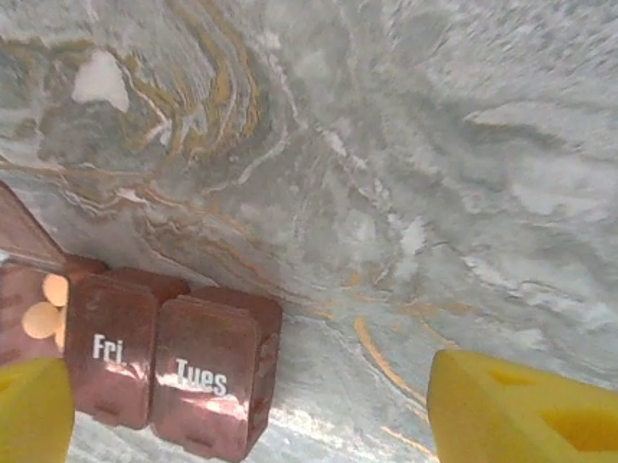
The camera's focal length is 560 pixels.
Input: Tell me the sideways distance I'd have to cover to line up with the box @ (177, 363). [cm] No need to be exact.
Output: 2 centimetres to the left
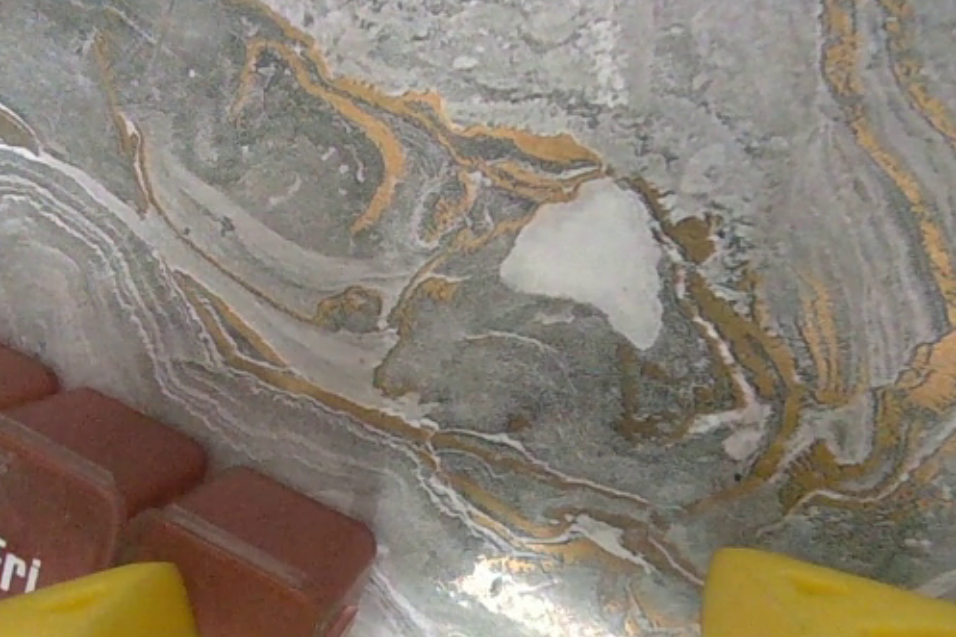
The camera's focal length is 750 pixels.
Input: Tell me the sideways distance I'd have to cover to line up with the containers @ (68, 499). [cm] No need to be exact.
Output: 5 centimetres to the left
